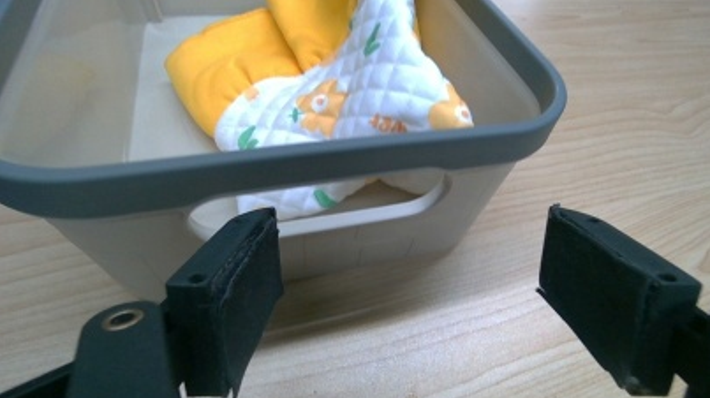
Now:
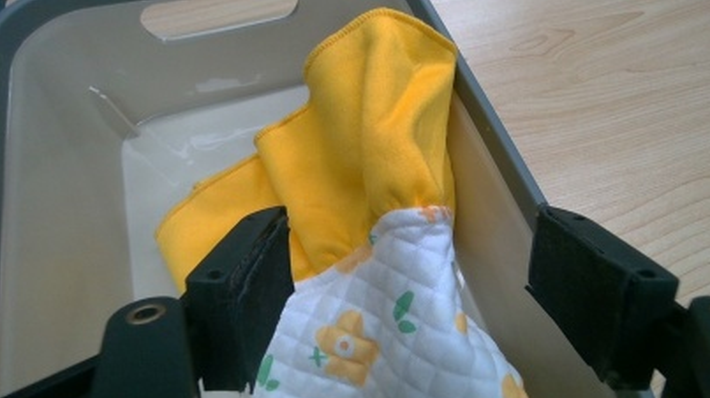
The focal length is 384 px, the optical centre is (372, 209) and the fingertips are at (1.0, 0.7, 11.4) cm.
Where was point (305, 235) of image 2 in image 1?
[298, 46]
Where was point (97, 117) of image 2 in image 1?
out of view
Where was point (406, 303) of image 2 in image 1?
[374, 34]
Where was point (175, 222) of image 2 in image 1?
[185, 48]
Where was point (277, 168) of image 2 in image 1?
[280, 7]
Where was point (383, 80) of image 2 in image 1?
out of view
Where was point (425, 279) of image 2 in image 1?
[389, 11]
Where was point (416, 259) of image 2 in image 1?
[384, 2]
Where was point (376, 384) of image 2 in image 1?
[343, 118]
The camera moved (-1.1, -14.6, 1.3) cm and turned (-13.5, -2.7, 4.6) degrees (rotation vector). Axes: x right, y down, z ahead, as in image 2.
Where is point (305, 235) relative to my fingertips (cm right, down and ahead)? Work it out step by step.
In image 1: (298, 46)
Lens distortion: small
Without the rotation = (298, 46) rotated by (13.5, 2.7, -4.6) degrees = (289, -66)
Shift in y = -66 − 235 = -301 px
Pixels from centre = -66 − 209 = -275 px
Depth = (focal length × move down − pixels from centre × move ahead) ÷ shift = (384 × (-14.6) − (-275) × 1.3) ÷ (-301) = (-5606.4 − (-357.5)) ÷ (-301) = -5248.9 ÷ (-301) = 17.4 cm
Right of the camera = (x − centre x) × depth ÷ focal length = (305 − 372) × 17.4 ÷ 384 = -3.0 cm
Down from the camera = (y − centre y) × depth ÷ focal length = (235 − 209) × 17.4 ÷ 384 = 1.2 cm
From the fingertips = (right, down, depth) − fingertips = (-3.0, 1.2, 17.4) − (1.0, 0.7, 11.4) = (-4.0, 0.5, 6.0) cm
Between the fingers? no
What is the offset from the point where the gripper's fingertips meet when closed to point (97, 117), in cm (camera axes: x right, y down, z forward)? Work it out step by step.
In image 1: out of view, so can't triangulate
Depth by eye ≈ 21.7 cm
Right of the camera ≈ -15.7 cm
Down from the camera ≈ -5.3 cm
From the fingertips = (right, down, depth) − fingertips = (-15.7, -5.3, 21.7) − (1.0, 0.7, 11.4) = (-16.7, -6.0, 10.3) cm
Between the fingers? no
